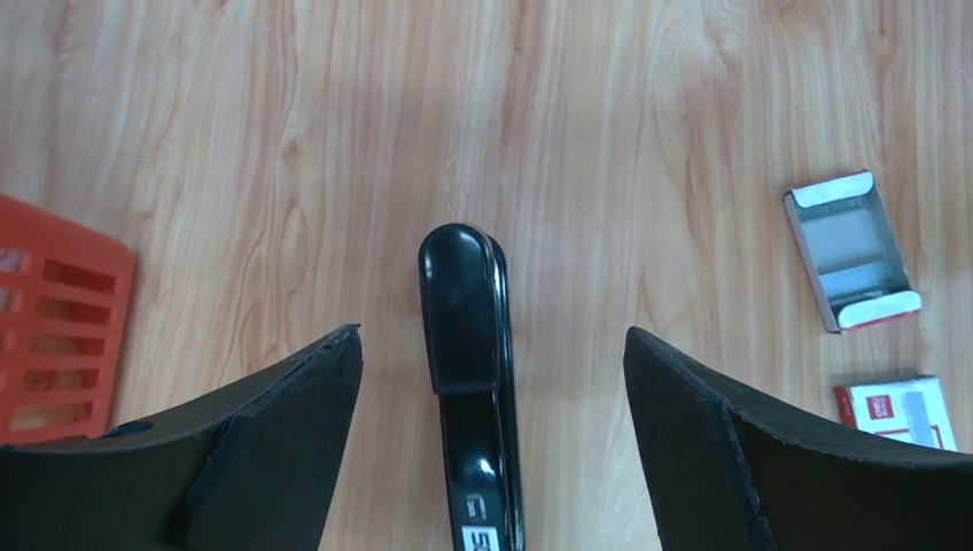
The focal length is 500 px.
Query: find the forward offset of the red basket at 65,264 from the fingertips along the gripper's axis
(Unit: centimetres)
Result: 5.1 cm
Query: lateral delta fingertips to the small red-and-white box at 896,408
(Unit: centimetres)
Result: right 17.6 cm
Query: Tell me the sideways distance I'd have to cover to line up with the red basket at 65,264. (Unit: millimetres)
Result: left 176 mm
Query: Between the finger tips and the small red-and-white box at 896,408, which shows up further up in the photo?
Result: the finger tips
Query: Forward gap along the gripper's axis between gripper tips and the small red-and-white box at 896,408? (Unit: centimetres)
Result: 1.1 cm
